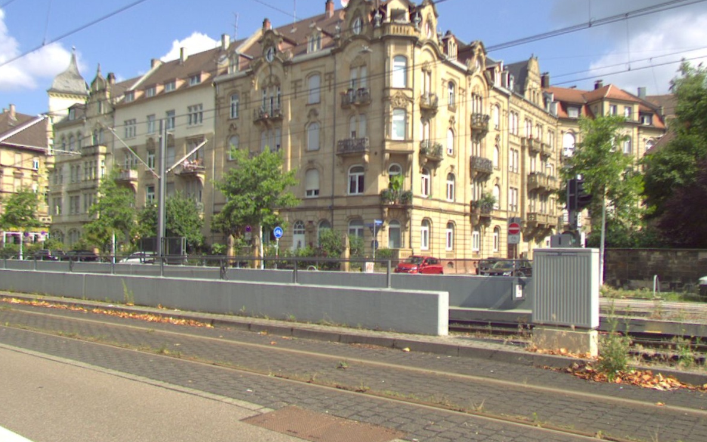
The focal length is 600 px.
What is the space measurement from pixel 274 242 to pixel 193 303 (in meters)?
29.4

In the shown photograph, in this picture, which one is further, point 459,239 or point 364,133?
point 459,239

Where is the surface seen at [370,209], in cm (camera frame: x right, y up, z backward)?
(117, 79, -4197)

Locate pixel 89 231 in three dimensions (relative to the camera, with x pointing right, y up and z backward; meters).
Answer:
(-24.59, -0.88, -53.97)

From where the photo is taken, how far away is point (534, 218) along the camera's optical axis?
59.1m

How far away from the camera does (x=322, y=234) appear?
37522 mm

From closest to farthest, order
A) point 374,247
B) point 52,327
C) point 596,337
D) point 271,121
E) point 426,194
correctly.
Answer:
point 596,337, point 52,327, point 374,247, point 426,194, point 271,121

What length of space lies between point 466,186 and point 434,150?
20.7ft

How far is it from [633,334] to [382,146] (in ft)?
117

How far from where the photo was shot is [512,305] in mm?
16375

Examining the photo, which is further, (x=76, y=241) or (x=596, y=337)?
(x=76, y=241)

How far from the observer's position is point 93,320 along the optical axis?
11421mm

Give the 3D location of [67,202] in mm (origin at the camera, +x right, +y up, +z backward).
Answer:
(-33134, 2106, -66917)

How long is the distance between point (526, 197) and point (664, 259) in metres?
33.9

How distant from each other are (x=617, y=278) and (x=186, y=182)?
39.2 m

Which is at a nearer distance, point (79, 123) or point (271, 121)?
point (271, 121)

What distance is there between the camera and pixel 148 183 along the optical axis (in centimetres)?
5786

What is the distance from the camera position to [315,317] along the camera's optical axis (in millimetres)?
10179

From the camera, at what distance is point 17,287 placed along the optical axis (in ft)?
54.6

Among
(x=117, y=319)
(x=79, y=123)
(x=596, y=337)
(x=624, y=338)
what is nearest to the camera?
(x=624, y=338)

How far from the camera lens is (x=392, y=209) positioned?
41.9m

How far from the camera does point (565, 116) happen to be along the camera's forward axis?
6896 cm

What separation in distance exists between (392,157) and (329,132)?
571cm
